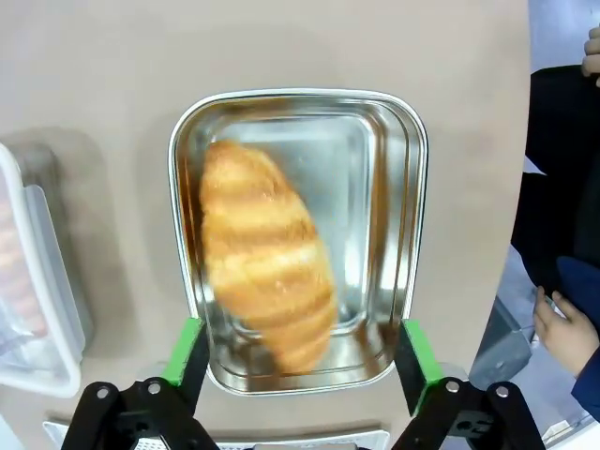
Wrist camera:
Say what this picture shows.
The picture shows a robot gripper at a metal tray holding a piece of bread on a light-coloured table.
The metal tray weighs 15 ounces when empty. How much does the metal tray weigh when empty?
15 ounces
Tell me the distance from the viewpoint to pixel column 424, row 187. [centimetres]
Around 16.7 centimeters.
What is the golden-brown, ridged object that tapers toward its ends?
A piece of bread
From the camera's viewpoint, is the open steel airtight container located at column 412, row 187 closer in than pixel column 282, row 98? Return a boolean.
false
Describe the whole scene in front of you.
A golden-brown piece of bread lies in a shiny metal tray on a pale beige table, with the gripper's black and green fingers at the tray's near corners. A white-rimmed translucent container is partly visible on the left. On the right, beyond the table edge, part of a person in dark clothing can be seen.
